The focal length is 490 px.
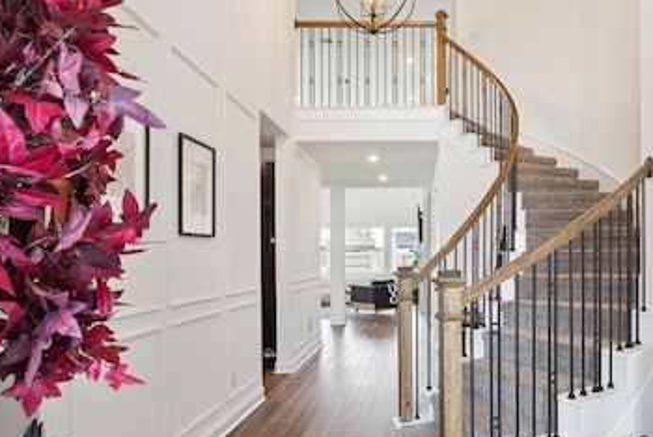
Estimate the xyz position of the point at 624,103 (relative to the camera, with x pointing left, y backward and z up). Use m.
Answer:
(-2.80, -4.25, 1.08)

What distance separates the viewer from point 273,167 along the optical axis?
621cm

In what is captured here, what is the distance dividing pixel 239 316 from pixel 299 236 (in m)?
2.56

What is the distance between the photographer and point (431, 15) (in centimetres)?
923

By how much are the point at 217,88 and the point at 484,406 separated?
9.14 ft

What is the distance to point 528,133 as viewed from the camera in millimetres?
5836

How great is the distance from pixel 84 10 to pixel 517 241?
3805 mm

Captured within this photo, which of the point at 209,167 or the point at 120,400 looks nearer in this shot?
the point at 120,400

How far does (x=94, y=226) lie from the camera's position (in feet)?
2.21

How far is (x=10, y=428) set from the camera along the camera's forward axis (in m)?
0.96

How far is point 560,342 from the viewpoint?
272 cm

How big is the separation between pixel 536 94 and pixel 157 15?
4.51 meters

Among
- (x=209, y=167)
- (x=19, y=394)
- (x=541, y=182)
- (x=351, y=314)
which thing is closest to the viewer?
(x=19, y=394)

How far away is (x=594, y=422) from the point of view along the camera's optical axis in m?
2.13

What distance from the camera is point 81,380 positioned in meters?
2.18

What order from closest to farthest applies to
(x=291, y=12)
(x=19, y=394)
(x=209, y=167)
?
(x=19, y=394)
(x=209, y=167)
(x=291, y=12)

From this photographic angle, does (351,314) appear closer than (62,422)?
No

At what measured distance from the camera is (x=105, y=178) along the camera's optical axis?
2.64 feet

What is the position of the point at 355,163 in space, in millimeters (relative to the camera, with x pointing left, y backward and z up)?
(-523, -7642, 809)

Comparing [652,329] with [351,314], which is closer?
[652,329]

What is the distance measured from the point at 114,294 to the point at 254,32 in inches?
163

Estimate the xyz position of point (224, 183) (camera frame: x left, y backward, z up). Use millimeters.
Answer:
(675, -3759, 224)

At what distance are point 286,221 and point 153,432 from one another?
3.30 m
